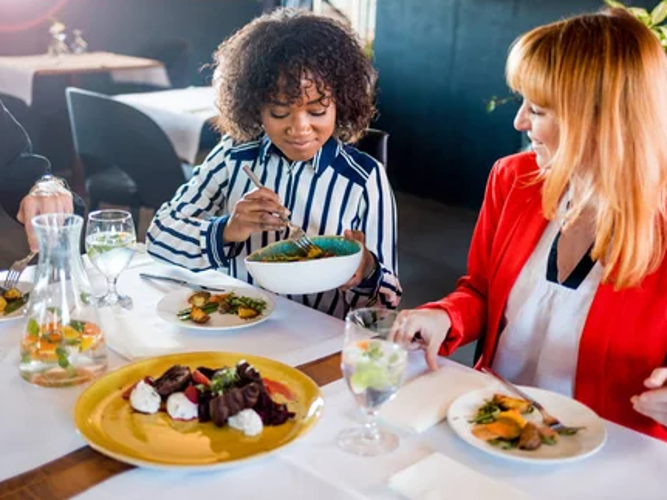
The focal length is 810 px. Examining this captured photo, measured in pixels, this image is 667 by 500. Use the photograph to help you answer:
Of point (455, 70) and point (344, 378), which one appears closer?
point (344, 378)

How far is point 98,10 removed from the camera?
6.42 m

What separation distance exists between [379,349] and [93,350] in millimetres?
440

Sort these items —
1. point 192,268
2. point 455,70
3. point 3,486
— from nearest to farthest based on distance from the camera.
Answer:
point 3,486 < point 192,268 < point 455,70

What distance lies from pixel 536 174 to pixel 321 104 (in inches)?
18.5

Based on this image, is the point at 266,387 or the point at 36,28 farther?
the point at 36,28

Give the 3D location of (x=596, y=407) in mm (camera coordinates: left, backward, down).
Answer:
(-417, -1294, 250)

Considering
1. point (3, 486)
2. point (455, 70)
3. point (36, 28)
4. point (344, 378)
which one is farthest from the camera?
point (36, 28)

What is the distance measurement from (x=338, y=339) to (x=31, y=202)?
666 millimetres

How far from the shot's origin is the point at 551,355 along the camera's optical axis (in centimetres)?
134

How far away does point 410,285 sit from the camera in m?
3.78

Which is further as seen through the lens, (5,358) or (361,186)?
(361,186)

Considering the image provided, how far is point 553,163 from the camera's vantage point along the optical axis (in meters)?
1.24

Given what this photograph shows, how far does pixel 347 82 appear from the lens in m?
1.75

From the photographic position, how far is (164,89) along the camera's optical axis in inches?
217

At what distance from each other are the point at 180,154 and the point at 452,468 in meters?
3.05

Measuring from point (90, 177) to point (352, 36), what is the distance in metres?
2.08

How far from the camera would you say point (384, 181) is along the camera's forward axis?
179cm

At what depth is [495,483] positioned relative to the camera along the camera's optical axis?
89 cm

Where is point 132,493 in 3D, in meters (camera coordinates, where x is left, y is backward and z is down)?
(0.21, -0.88, 0.26)

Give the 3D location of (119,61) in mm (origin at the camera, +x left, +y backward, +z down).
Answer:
(1401, -5335, -1239)

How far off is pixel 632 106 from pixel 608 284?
0.27 meters

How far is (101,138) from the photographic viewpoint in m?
3.39
